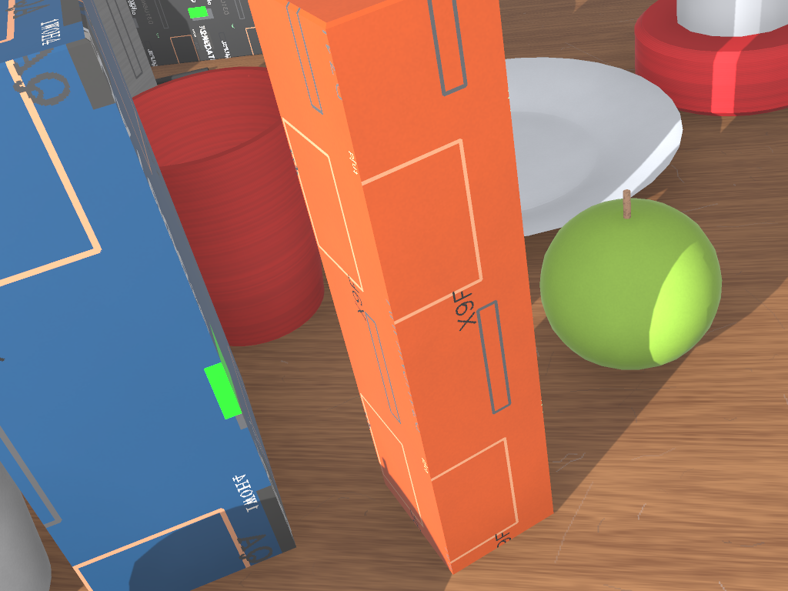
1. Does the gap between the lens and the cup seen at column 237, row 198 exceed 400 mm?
No.
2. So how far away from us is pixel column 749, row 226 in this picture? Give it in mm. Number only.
371
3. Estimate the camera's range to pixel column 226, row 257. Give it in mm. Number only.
333
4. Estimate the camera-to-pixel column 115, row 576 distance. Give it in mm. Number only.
261
